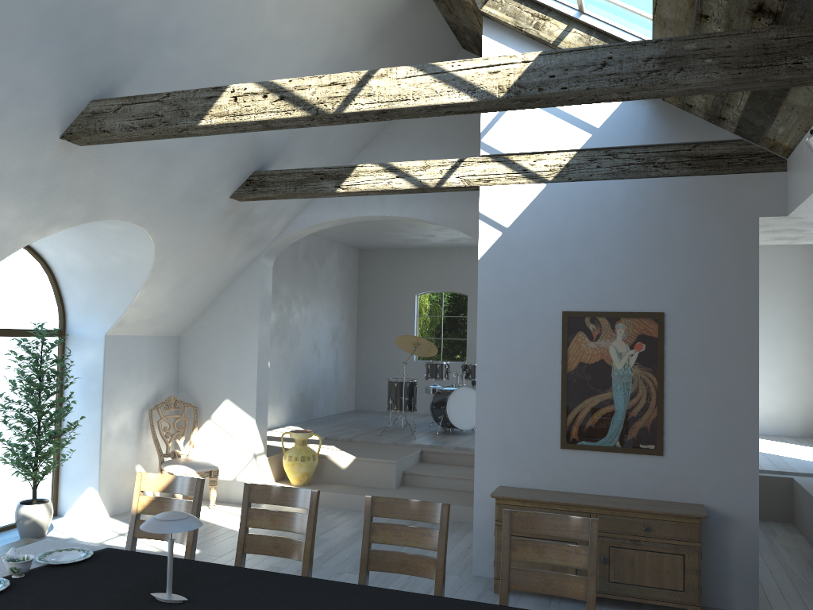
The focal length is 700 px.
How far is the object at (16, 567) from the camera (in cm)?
316.2
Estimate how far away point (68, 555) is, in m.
3.41
